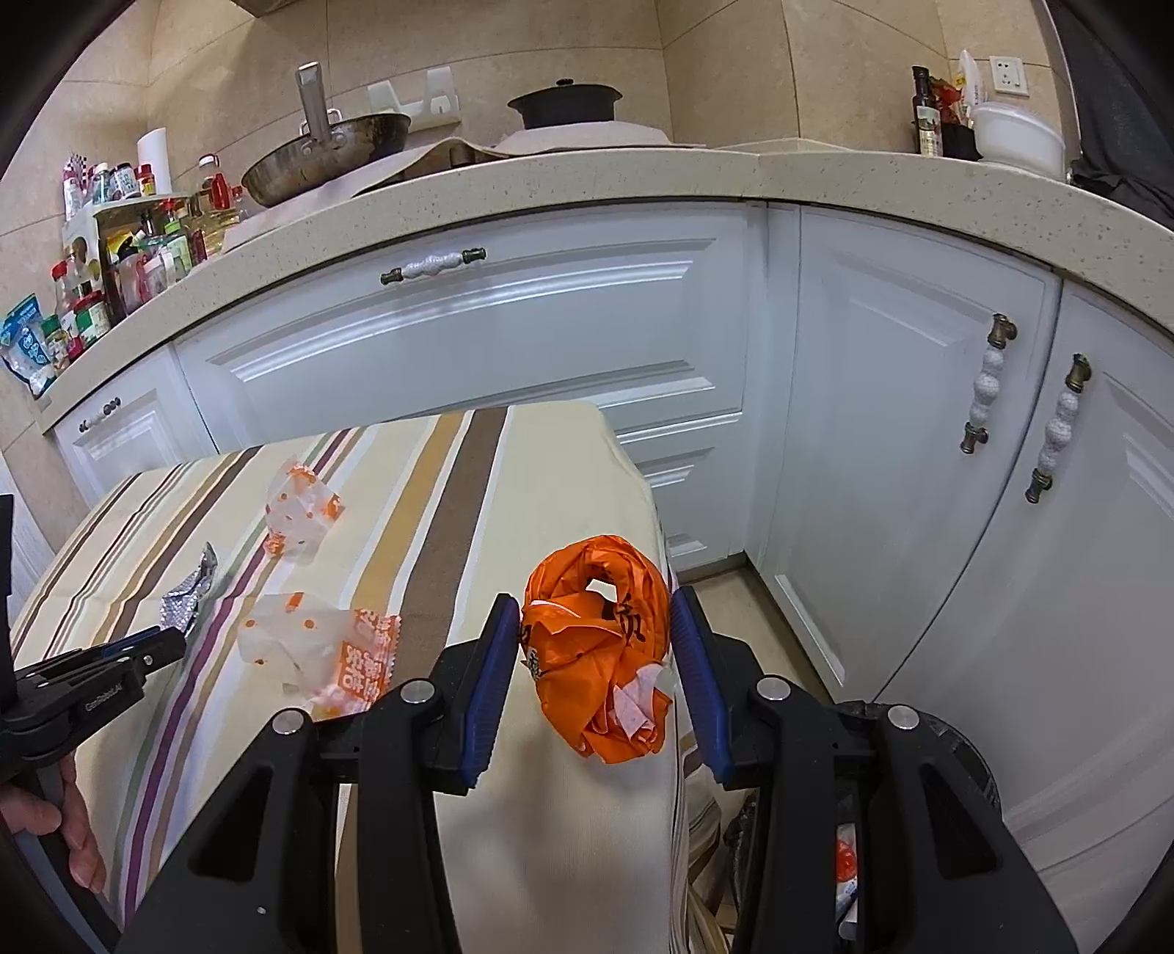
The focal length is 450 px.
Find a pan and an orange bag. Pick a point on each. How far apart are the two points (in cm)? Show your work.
Pan: at (328, 150), depth: about 42.9 cm
Orange bag: at (593, 650), depth: about 10.2 cm
Difference in the image plane: about 66.8 cm
Depth difference = 42.9 - 10.2 = 32.7 cm
Distance = sqrt(difference in the image plane^2 + depth difference^2) = sqrt(66.8^2 + 32.7^2) = 74.4 cm
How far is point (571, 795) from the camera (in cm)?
12.8
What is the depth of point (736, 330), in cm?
57.1
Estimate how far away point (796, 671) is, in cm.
72.5
